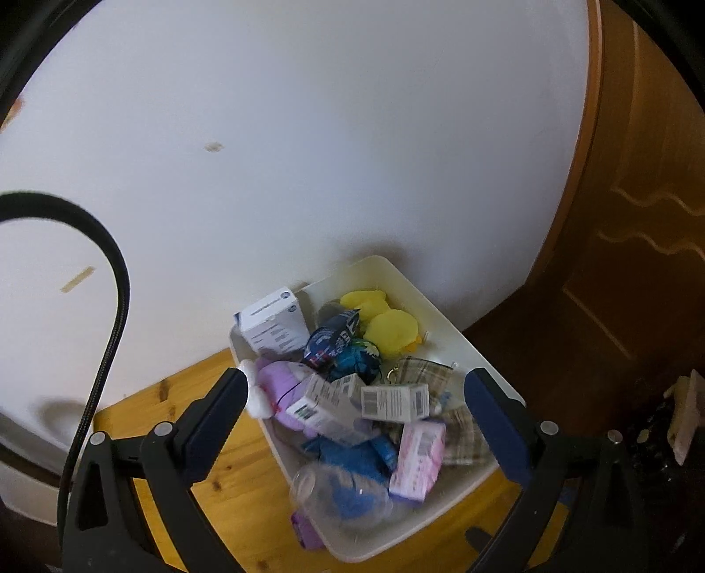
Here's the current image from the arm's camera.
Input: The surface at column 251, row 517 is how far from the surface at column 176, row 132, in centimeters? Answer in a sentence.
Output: The distance of the surface at column 176, row 132 from the surface at column 251, row 517 is about 43.6 cm.
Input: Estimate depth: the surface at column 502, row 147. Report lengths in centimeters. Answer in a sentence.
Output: Looking through the camera, the surface at column 502, row 147 is about 39.5 cm away.
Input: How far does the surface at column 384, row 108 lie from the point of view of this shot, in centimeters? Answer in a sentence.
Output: The camera is separated from the surface at column 384, row 108 by 27.3 cm.
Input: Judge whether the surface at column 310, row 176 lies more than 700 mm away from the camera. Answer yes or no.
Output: no
